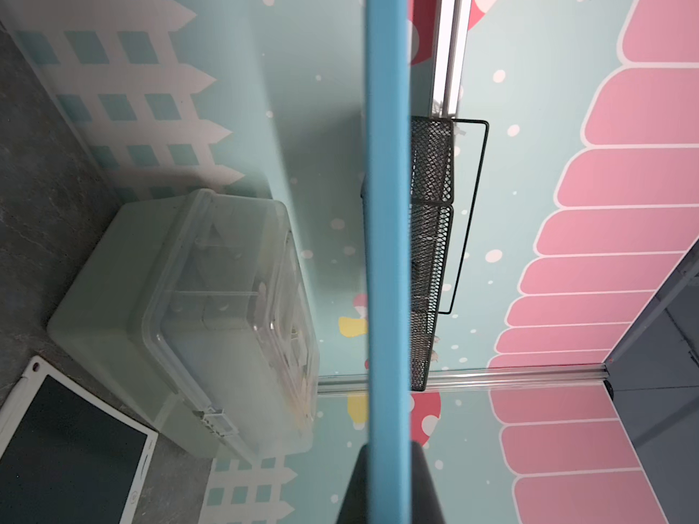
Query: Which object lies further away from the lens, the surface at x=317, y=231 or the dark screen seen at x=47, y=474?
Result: the surface at x=317, y=231
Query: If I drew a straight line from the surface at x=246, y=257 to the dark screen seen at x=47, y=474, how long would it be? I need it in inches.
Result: about 10.7 in
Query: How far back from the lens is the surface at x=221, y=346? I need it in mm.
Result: about 410 mm
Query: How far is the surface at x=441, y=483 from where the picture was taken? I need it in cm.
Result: about 76.7 cm
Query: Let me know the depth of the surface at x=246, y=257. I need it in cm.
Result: about 44.2 cm
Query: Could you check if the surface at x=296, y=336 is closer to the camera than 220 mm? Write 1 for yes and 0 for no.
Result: 0
